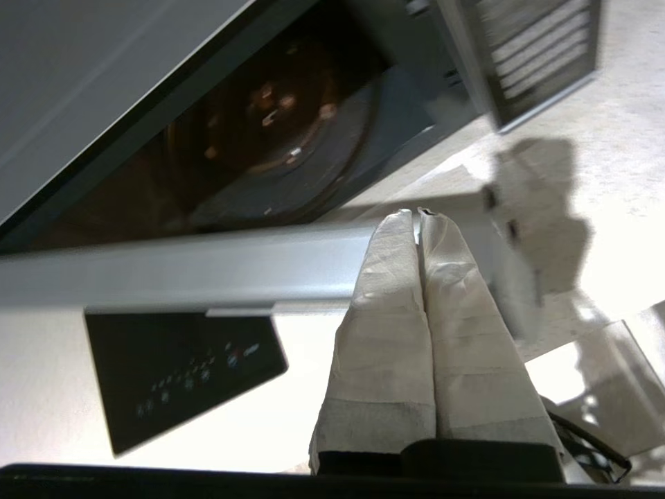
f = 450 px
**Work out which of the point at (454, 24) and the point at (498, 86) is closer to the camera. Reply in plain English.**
Should be the point at (454, 24).

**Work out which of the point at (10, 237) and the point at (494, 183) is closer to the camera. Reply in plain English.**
Should be the point at (10, 237).

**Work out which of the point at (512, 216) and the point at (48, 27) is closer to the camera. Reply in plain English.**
Should be the point at (48, 27).

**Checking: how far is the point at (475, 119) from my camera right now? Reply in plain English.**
Depth: 43.6 centimeters.

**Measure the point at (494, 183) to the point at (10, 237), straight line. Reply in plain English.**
Around 39.6 centimeters.

